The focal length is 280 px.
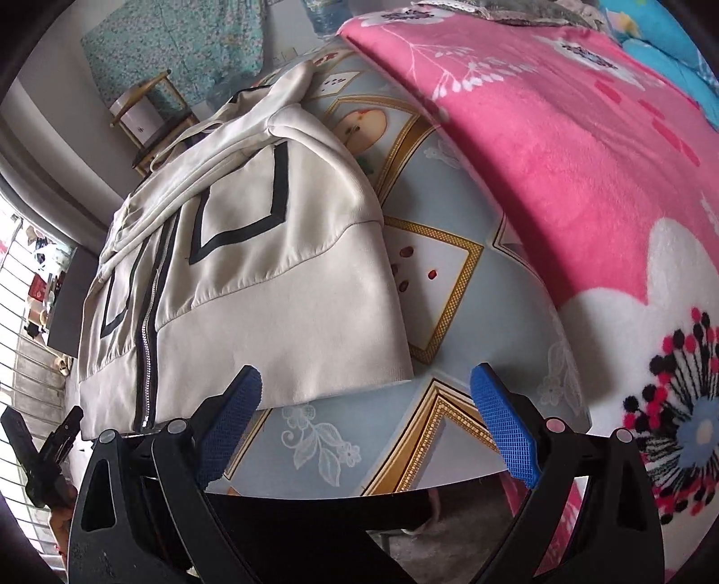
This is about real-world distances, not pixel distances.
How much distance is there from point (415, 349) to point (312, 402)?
66mm

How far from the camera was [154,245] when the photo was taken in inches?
10.53

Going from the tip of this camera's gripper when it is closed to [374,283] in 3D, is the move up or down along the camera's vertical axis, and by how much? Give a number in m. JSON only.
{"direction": "up", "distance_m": 0.041}

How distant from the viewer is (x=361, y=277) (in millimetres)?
146

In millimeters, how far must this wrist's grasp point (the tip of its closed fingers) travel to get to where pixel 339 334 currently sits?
24

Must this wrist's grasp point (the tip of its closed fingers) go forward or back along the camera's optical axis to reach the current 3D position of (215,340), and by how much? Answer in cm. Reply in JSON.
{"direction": "forward", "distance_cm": 4.1}

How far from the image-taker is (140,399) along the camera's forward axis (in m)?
0.172

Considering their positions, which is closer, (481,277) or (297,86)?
(481,277)

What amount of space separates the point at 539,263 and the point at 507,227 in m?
0.037

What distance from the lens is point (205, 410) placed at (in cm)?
7.3

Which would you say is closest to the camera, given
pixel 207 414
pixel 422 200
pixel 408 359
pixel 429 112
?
pixel 207 414

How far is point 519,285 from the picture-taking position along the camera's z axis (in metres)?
0.121

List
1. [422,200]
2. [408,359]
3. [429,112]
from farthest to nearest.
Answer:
1. [429,112]
2. [422,200]
3. [408,359]

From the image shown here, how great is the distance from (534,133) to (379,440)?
0.745ft

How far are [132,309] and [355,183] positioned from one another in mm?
270

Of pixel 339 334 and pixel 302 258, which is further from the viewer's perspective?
pixel 302 258

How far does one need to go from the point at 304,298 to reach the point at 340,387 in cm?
5.7

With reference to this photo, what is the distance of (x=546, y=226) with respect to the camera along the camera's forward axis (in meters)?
0.146

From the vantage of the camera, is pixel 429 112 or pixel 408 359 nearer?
pixel 408 359

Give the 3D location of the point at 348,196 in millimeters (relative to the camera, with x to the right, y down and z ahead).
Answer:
(-12, -64, 174)

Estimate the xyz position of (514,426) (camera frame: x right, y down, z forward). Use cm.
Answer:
(4.6, 4.2, 7.0)

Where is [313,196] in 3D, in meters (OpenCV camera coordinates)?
(-0.039, -0.072, 0.194)

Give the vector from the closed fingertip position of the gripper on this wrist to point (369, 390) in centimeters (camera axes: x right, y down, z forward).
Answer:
(0.1, 1.4, 0.6)

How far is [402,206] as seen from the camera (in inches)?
6.26

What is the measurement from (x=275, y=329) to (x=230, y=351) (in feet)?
0.127

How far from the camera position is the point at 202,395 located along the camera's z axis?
0.154 meters

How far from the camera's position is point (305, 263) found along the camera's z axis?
0.556 ft
